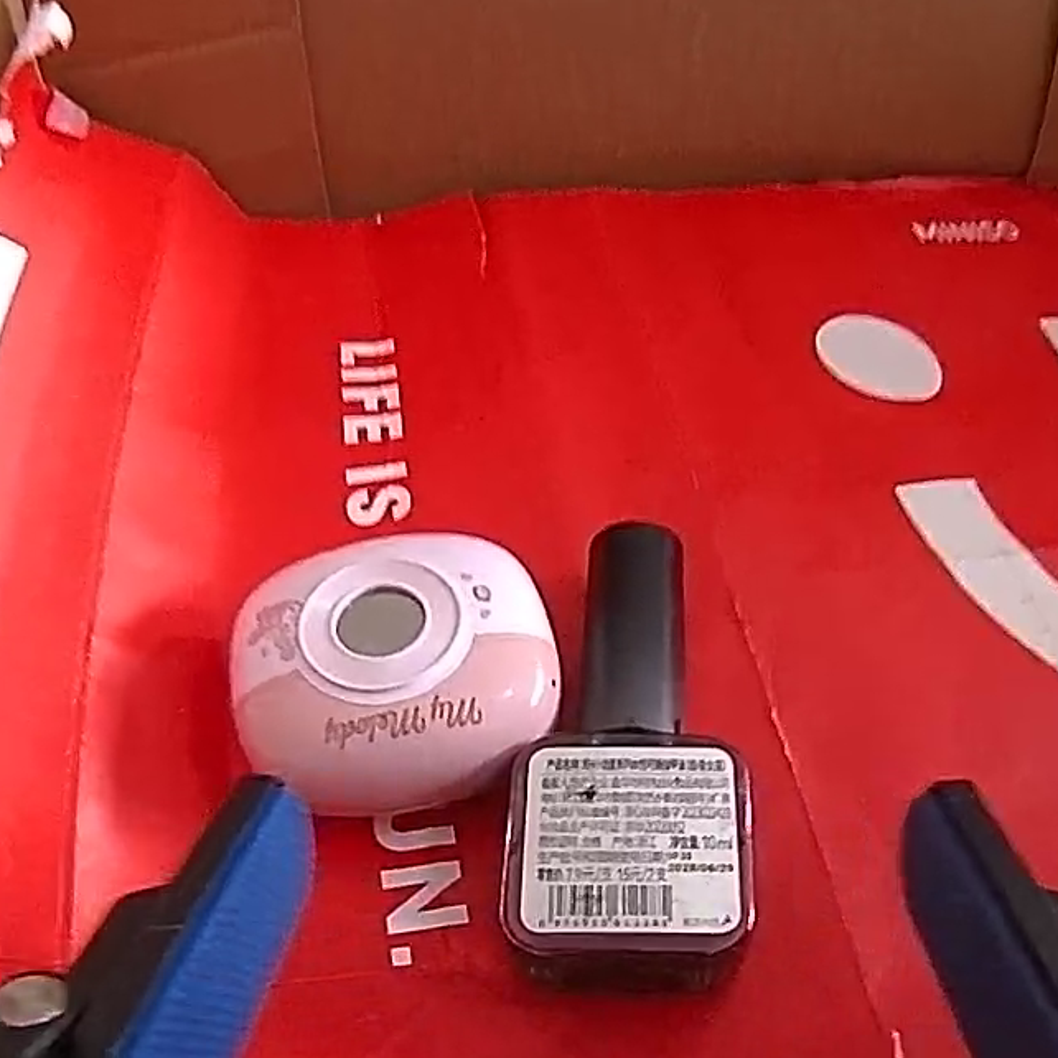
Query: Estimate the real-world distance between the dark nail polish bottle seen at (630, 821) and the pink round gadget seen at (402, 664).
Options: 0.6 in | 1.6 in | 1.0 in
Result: 1.6 in
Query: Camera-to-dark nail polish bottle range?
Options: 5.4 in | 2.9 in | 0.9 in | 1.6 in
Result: 5.4 in
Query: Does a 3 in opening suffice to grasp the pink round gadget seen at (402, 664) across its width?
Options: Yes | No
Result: Yes
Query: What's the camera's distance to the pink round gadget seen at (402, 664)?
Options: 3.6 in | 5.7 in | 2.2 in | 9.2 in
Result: 5.7 in
